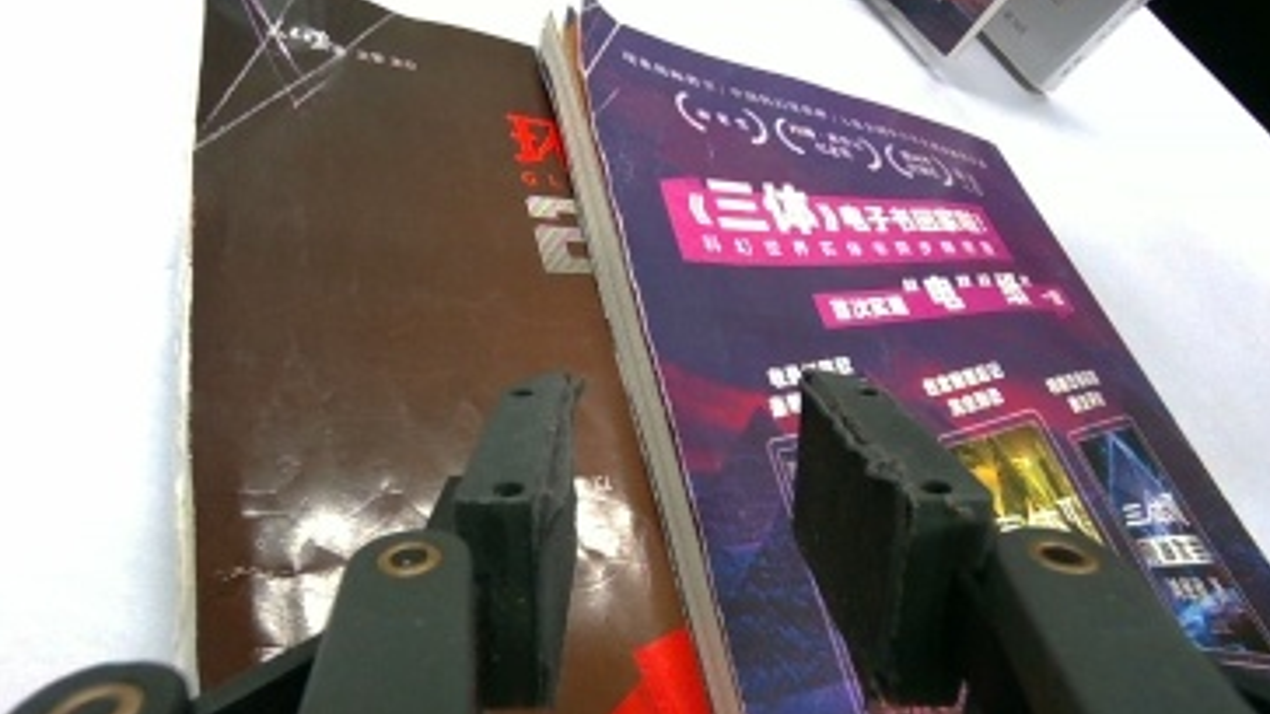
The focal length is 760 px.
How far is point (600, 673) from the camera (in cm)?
12.1
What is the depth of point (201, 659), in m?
0.099
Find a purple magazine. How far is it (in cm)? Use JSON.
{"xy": [841, 246], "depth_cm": 20.2}
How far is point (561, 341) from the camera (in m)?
0.155
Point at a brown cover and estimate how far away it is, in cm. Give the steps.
Position in the image: (386, 306)
Opposite edges: (191, 384), (614, 367)
Apparent size = √((614 − 191)² + (384 − 367)²) = 423 px
True size ≈ 7.6 cm
Distance = focal length × true size ÷ apparent size = 760 × 7.6 ÷ 423 = 13.7 cm
